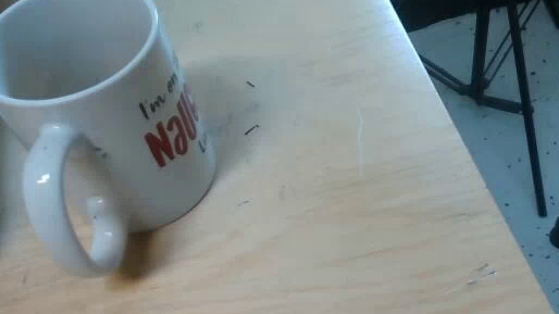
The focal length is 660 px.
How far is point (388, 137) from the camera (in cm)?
37.2
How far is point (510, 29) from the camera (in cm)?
114.3
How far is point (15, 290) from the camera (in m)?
0.33
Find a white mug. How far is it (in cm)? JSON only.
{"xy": [95, 93], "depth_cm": 27.1}
